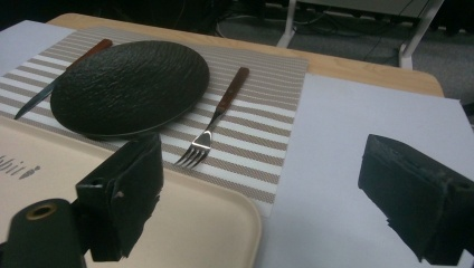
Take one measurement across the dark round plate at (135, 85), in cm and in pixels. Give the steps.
Actual span ~ 20.3 cm
Edges: (51, 111), (207, 68)
Apparent span = sqrt((207 - 51)**2 + (111 - 68)**2) = 162 px
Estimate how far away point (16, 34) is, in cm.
46.9
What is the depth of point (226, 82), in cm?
36.5
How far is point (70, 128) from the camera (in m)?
0.273
